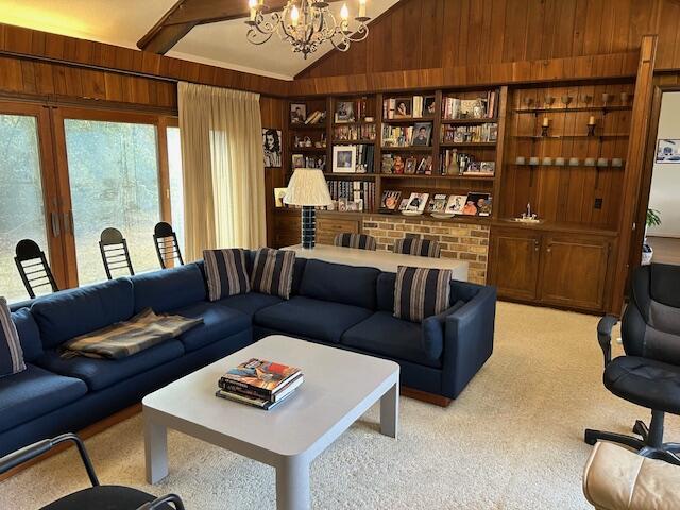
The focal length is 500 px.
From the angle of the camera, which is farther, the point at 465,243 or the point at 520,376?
the point at 465,243

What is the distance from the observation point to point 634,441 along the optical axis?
2.61 metres

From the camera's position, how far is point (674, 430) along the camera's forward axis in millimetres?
2875

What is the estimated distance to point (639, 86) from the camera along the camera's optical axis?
4426 millimetres

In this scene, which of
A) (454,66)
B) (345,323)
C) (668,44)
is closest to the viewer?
(345,323)

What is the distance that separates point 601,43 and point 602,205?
161cm

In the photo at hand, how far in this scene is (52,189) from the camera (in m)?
4.29

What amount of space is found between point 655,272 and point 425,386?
4.81 ft

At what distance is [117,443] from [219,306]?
132 cm

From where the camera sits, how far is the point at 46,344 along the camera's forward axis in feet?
9.72

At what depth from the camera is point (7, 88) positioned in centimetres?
384

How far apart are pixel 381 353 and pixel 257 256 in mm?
1576

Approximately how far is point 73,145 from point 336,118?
3.08 m

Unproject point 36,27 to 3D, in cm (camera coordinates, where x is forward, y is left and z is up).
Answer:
(406, 244, 184)

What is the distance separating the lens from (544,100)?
5.32 metres

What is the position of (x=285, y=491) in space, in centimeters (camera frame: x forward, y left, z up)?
(195, 21, -91)

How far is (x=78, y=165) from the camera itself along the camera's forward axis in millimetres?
4500

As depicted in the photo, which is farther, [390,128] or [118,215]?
[390,128]

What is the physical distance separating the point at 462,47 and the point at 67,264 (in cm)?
466

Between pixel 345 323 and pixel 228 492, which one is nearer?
pixel 228 492

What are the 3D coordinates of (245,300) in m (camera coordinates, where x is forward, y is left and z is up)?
(4.04, 0.75, -0.36)

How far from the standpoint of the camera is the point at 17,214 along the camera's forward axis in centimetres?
412

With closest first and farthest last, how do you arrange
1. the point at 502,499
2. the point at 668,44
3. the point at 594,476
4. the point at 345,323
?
the point at 594,476
the point at 502,499
the point at 345,323
the point at 668,44
